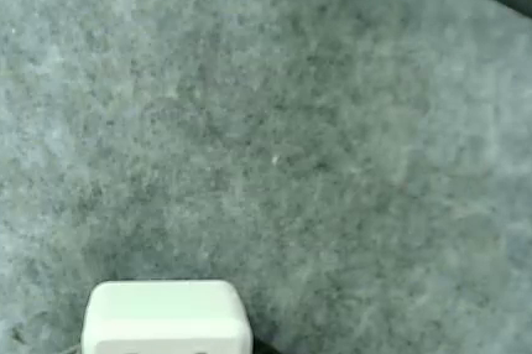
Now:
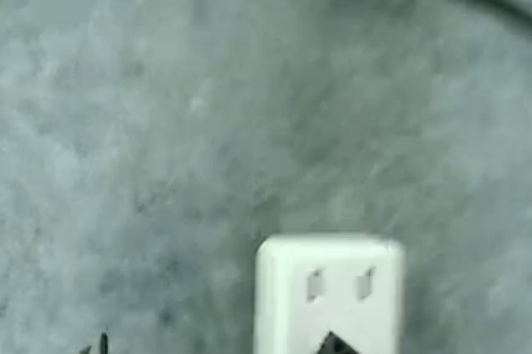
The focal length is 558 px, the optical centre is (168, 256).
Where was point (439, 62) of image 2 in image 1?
[370, 16]
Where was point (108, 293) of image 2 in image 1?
out of view
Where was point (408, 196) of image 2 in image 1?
[322, 187]
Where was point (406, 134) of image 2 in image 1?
[323, 109]
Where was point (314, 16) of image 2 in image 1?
out of view
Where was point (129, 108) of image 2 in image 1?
out of view
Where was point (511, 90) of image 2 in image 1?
[458, 56]
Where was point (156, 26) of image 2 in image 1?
out of view
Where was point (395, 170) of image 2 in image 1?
[307, 155]
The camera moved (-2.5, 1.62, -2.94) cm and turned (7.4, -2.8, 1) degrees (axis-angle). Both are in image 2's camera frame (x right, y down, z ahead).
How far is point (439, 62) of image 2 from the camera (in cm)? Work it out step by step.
In image 1: (370, 16)
Lens distortion: small
With the camera's turn undone = (370, 16) rotated by (-7.4, 2.8, -1) degrees = (388, 90)
Disparity in x = 388 - 439 = -51 px
Pixels from centre = 388 - 168 = 220 px
Depth = (focal length * move right - pixels from centre * move ahead) / disparity = (558 * (-2.5) - 220 * (-2.94)) / (-51) = (-1395 - (-646.8)) / (-51) = -748.2 / (-51) = 14.7 cm
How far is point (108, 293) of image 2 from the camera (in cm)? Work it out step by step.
In image 1: out of view, so can't triangulate
Estimated depth ≈ 14.8 cm
